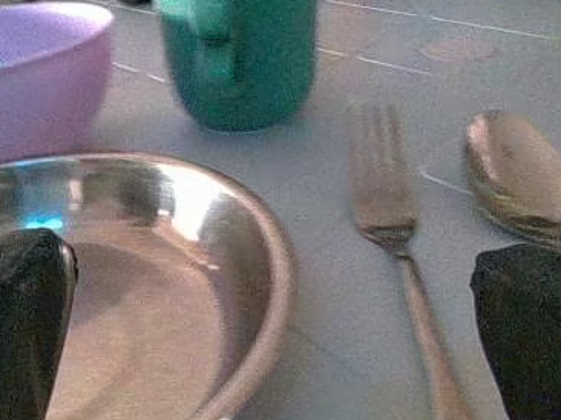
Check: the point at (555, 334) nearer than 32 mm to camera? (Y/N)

N

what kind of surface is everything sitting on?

a pale greyish surface with light lines

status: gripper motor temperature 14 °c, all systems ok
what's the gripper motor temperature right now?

the gripper motor is at 14 °c.

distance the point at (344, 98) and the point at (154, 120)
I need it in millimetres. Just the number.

105

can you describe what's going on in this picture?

it's a close-up of some tableware laid out on a light surface, including a shiny metal dish, a fork, a spoon, a green mug and a purple bowl. two dark gripper fingers poke in from the left and right edges. the picture is a bit grainy and blurry.

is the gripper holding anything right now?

no, the gripper's fingers are apart with nothing held between them.

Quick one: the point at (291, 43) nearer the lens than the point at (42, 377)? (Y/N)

N

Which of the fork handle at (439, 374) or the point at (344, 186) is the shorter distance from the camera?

fork handle at (439, 374)

